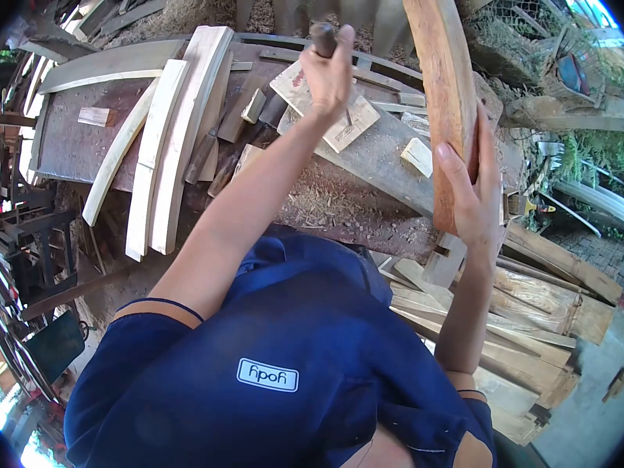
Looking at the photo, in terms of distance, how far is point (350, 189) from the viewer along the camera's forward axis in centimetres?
61.2

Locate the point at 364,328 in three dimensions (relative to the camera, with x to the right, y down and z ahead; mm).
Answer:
(43, 76, 180)

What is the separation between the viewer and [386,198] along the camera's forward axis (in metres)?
0.619

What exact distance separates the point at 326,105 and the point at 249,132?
341mm

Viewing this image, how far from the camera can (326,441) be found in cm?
9.9

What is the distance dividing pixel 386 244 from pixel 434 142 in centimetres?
48.1

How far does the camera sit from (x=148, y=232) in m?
0.561

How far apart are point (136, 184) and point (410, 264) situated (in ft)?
4.476

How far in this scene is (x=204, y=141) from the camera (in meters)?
0.494

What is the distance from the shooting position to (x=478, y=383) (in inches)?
32.89

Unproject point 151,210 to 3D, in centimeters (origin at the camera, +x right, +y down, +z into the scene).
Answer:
(-43.1, -6.5, 53.9)

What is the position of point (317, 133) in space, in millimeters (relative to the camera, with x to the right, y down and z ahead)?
(6, -123, 274)

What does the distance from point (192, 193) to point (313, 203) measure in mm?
325

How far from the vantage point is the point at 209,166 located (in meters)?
0.541

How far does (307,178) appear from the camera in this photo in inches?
23.51

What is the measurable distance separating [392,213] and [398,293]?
737 mm

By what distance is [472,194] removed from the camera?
18.4 centimetres
